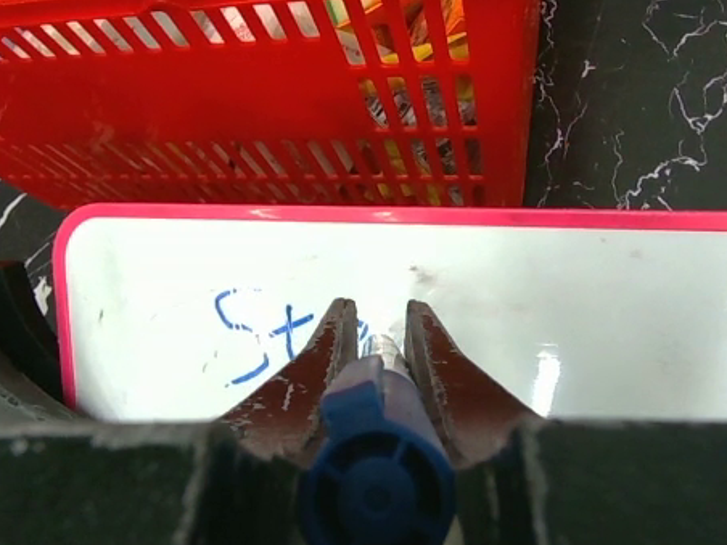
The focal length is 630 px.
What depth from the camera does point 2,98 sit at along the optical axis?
357 millimetres

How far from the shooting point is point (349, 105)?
304 mm

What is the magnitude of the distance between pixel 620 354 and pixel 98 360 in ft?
0.673

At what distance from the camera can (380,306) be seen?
0.220 meters

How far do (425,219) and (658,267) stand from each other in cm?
7.4

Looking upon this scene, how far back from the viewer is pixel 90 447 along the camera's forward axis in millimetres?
35

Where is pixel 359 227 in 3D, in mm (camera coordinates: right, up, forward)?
(-1, 16, 218)

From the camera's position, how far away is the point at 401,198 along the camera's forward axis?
0.387 m

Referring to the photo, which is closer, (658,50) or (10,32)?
(10,32)

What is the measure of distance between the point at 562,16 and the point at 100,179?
1.201ft

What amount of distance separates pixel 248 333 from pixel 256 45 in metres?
0.125

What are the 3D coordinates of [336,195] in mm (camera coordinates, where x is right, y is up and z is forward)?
(-17, 49, 401)

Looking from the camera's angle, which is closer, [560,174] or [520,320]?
[520,320]

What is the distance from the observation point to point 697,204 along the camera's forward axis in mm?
375

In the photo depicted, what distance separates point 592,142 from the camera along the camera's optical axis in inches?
16.41

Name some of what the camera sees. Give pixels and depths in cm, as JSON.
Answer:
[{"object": "blue marker", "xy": [372, 481], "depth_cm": 6.8}]

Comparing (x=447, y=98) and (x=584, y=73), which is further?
(x=584, y=73)

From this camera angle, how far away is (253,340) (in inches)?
9.50
